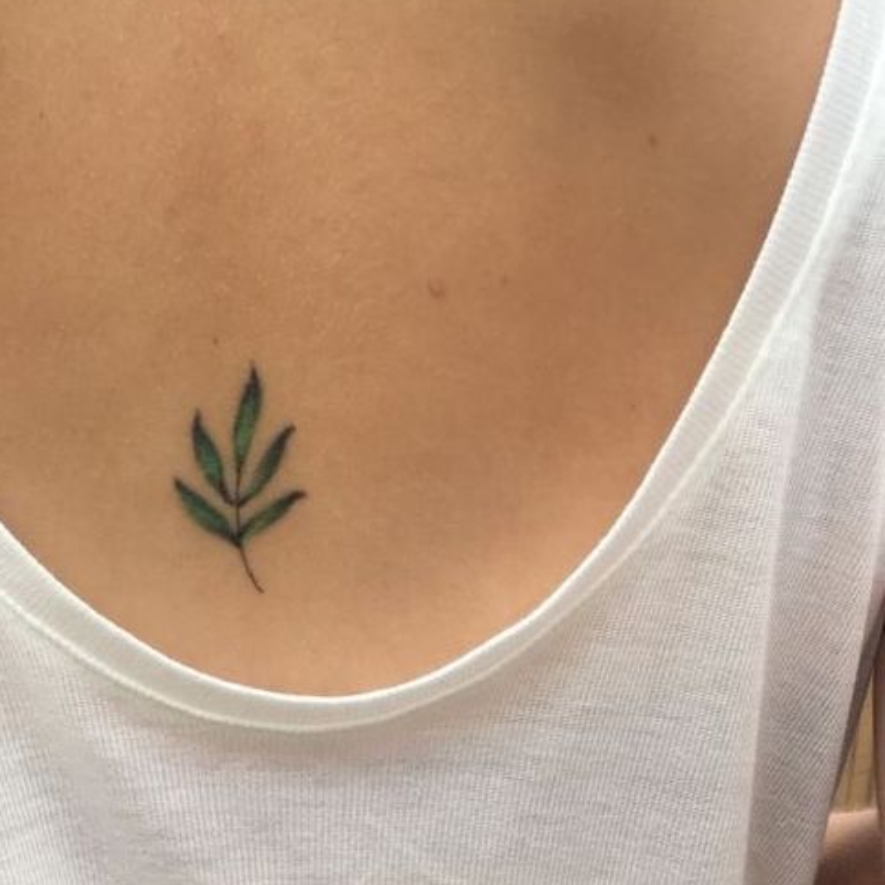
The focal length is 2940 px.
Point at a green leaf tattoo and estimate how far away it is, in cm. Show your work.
Position in the image: (239, 490)
Edges: (250, 363), (250, 579)
Size in the image = 579 − 363 = 216 px
Real size ≈ 5.1 cm
Distance = focal length × real size ÷ size in the image = 2940 × 5.1 ÷ 216 = 69.4 cm
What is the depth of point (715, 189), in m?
0.677
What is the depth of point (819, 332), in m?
0.688
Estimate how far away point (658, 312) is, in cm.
68.5
